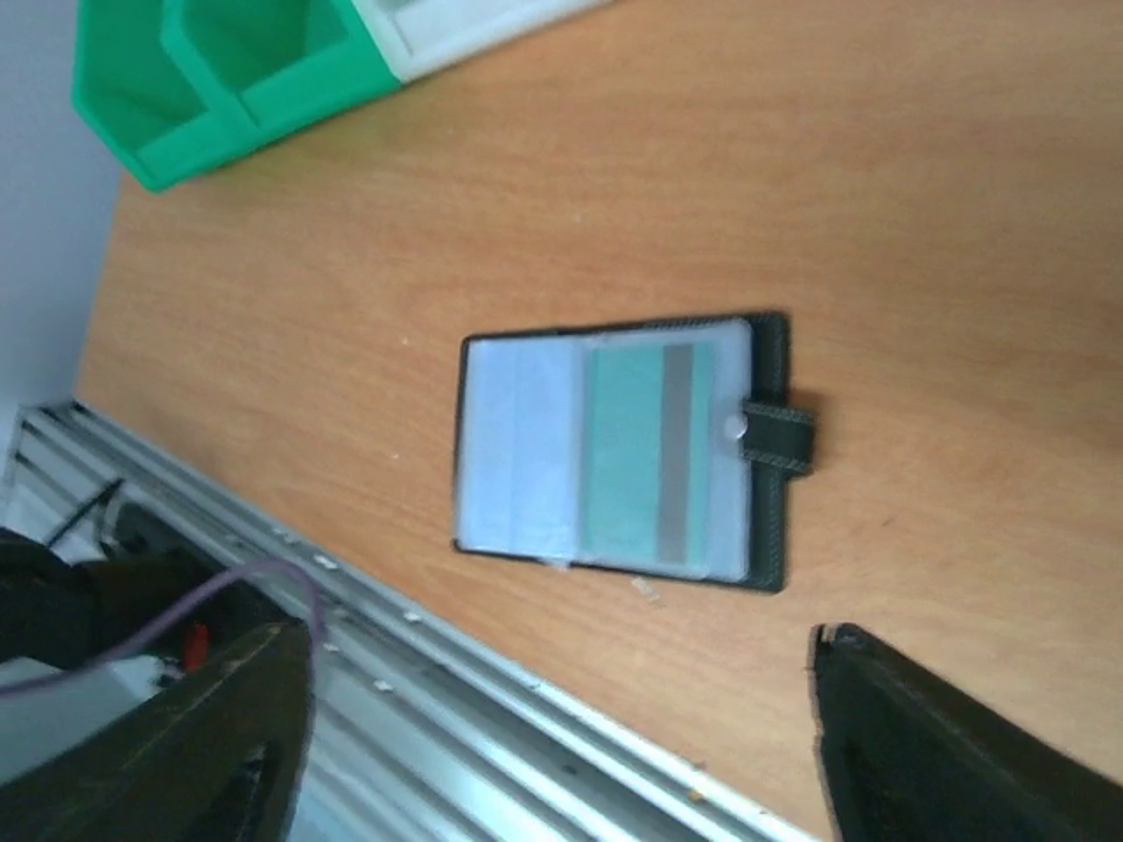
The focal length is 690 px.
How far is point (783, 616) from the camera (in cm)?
24.9
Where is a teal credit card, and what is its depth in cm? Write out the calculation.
Position in the image: (650, 460)
Edge pixels: (642, 563), (651, 344)
Size in the image = √((651 − 642)² + (563 − 344)²) = 219 px
Real size ≈ 8.7 cm
Distance from the camera = focal length × real size / size in the image = 690 × 8.7 / 219 = 27.4 cm
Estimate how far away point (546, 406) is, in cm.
30.1
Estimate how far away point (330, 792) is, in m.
0.365
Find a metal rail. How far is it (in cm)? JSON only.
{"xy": [458, 704], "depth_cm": 33.2}
